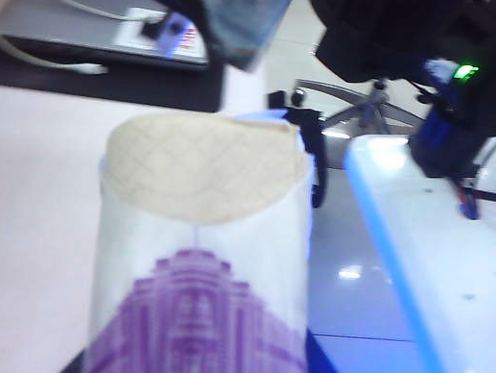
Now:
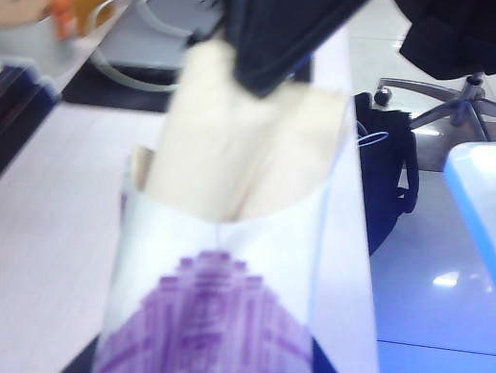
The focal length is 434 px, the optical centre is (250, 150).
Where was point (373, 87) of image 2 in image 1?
[289, 87]
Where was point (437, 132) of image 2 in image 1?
[346, 133]
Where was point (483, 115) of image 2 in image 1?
[386, 118]
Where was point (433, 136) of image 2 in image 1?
[342, 137]
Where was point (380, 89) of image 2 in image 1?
[295, 90]
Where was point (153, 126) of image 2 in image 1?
[53, 108]
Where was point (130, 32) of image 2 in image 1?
[31, 5]
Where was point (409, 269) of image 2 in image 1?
[316, 262]
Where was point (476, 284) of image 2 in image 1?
[376, 275]
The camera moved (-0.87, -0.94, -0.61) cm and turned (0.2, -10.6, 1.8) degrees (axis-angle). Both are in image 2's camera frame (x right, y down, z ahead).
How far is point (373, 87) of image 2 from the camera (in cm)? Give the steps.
Same point in image 1: (289, 87)
Lens distortion: small
Corrected for the turn = (289, 87) rotated by (-0.2, 10.6, -1.8) degrees = (370, 84)
Parallax in x = 370 - 373 = -3 px, too small to triangulate
Depth ≈ 170.7 cm
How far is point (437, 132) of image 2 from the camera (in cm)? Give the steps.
Same point in image 1: (346, 133)
Lens distortion: small
Corrected for the turn = (346, 133) rotated by (-0.2, 10.6, -1.8) degrees = (434, 129)
Parallax in x = 434 - 437 = -3 px, too small to triangulate
Depth ≈ 153.7 cm
